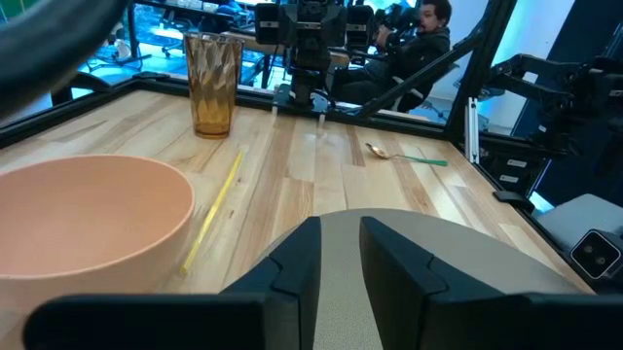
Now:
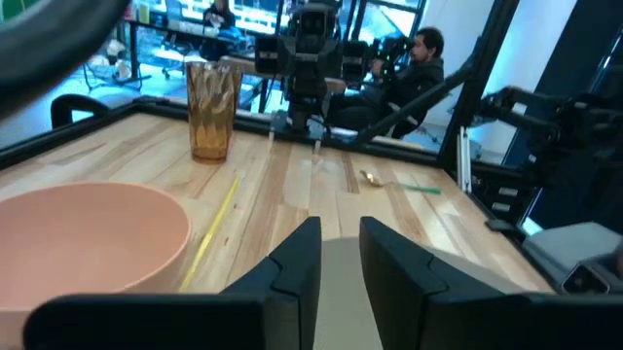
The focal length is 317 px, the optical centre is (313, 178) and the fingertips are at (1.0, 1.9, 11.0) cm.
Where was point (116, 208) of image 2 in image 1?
[119, 181]
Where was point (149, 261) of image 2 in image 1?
[150, 232]
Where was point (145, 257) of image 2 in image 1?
[150, 230]
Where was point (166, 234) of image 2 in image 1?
[169, 207]
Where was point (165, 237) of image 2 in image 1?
[168, 209]
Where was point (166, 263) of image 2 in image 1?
[168, 235]
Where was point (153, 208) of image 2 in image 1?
[156, 180]
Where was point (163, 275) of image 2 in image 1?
[166, 246]
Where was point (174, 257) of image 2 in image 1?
[176, 229]
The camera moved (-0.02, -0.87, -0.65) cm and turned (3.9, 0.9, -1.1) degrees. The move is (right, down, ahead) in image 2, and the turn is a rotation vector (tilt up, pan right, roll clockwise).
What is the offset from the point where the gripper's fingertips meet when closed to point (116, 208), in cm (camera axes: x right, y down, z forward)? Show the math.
In image 1: (119, 181)
Lens distortion: small
With the camera's turn undone = (119, 181) rotated by (-3.9, -0.9, 1.1) degrees = (111, 199)
Disparity in y = 199 - 208 = -9 px, too small to triangulate
Estimated depth ≈ 29.4 cm
Right of the camera ≈ -18.6 cm
Down from the camera ≈ 2.8 cm
From the fingertips = (right, down, depth) - fingertips = (-18.6, 2.8, 29.4) - (1.0, 1.9, 11.0) = (-19.6, 0.9, 18.4) cm
Would closing now pinch that exact spot? no
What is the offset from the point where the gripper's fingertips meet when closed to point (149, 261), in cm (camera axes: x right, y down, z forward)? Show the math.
In image 1: (150, 232)
Lens distortion: small
With the camera's turn undone = (150, 232) rotated by (-3.9, -0.9, 1.1) degrees = (140, 252)
Disparity in x = 140 - 149 = -9 px, too small to triangulate
Estimated depth ≈ 29.5 cm
Right of the camera ≈ -15.5 cm
Down from the camera ≈ 7.8 cm
From the fingertips = (right, down, depth) - fingertips = (-15.5, 7.8, 29.5) - (1.0, 1.9, 11.0) = (-16.5, 5.9, 18.5) cm
Would closing now pinch that exact spot? no
